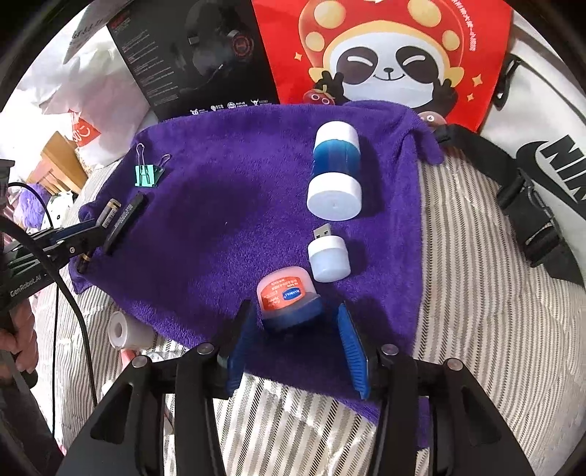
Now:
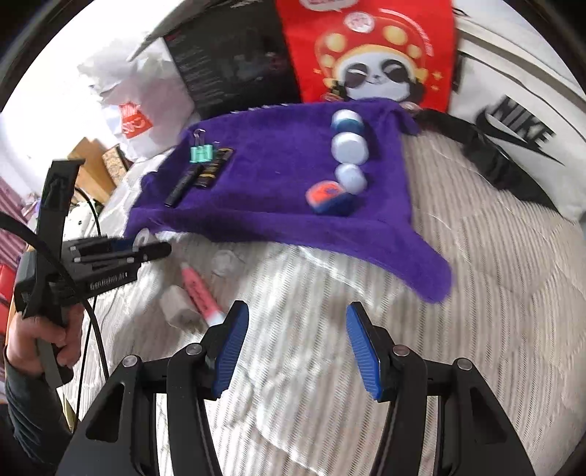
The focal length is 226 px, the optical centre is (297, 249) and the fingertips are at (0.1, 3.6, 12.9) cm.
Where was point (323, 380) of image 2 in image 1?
out of view
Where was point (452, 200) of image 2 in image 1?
[475, 290]
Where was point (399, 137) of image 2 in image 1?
[414, 172]
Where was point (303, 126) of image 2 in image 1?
[274, 141]
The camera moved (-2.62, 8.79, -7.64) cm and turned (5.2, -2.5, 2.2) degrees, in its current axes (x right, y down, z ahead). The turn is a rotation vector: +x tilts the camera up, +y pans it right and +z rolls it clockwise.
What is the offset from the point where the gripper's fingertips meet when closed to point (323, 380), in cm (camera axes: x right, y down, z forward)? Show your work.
In image 1: out of view, so can't triangulate
Depth ≈ 14.3 cm
Right of the camera ≈ 1.9 cm
Down from the camera ≈ 9.6 cm
From the fingertips = (right, down, depth) − fingertips = (1.9, 9.6, 14.3) − (0.1, 3.6, 12.9) = (1.8, 6.0, 1.4) cm
Would the fingertips close on that exact spot? no
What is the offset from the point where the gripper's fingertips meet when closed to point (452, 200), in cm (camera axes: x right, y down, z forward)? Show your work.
In image 1: (475, 290)
Lens distortion: too large to triangulate
Depth ≈ 19.3 cm
Right of the camera ≈ 16.3 cm
Down from the camera ≈ -5.1 cm
From the fingertips = (right, down, depth) − fingertips = (16.3, -5.1, 19.3) − (0.1, 3.6, 12.9) = (16.2, -8.7, 6.4) cm
Would the fingertips close on that exact spot? no
